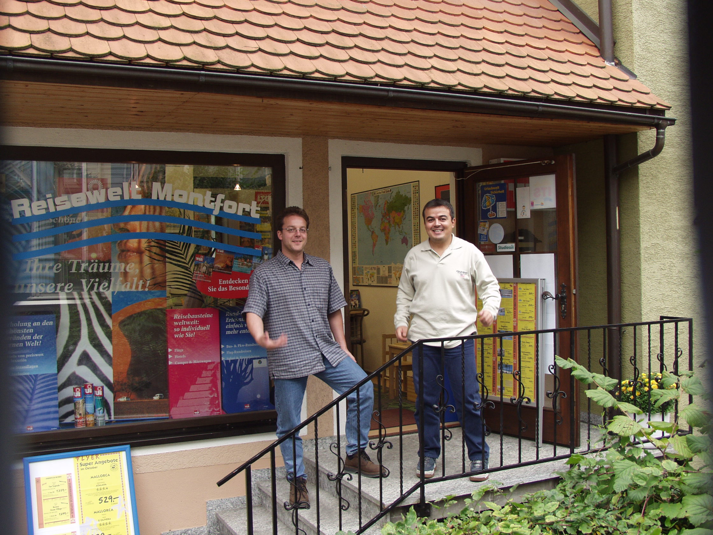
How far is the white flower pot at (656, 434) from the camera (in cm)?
492.2
